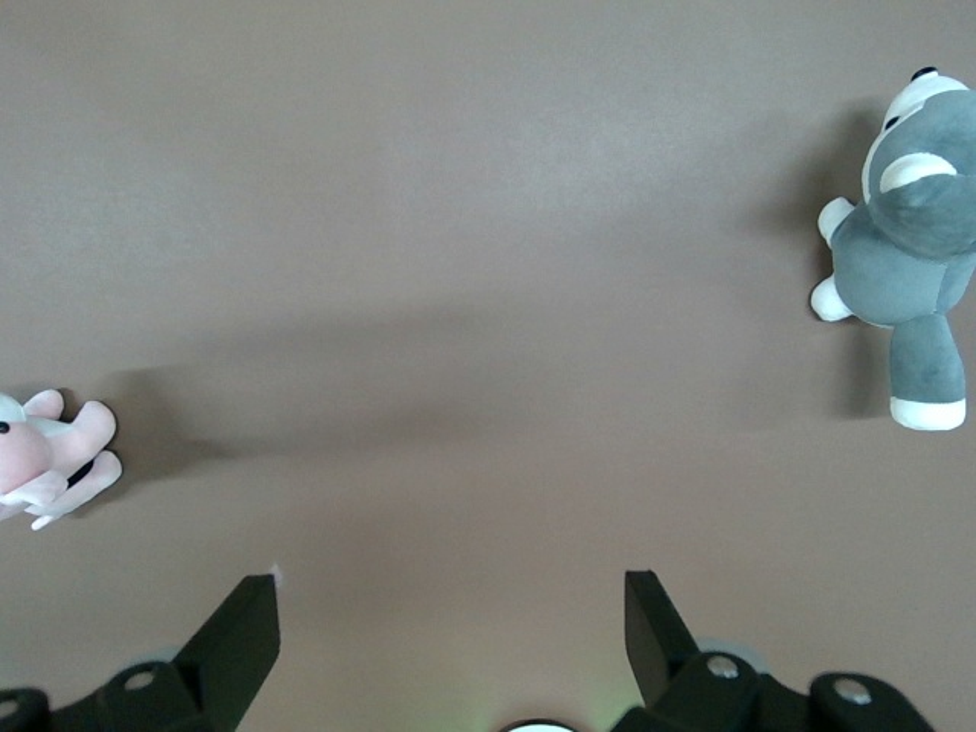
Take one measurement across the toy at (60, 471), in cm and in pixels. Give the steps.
True span ≈ 12.2 cm
Opposite edges: (60, 394), (60, 516)
Span in pixels = 516 − 394 = 122 px
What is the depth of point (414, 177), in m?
0.545
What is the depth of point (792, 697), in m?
0.104
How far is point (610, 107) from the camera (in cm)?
52.5
